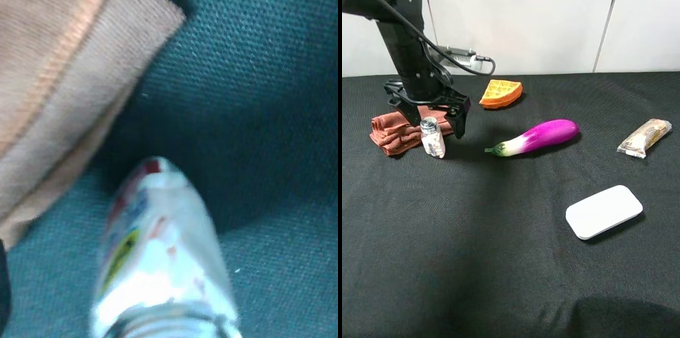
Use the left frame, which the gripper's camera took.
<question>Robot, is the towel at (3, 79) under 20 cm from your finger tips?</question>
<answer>Yes</answer>
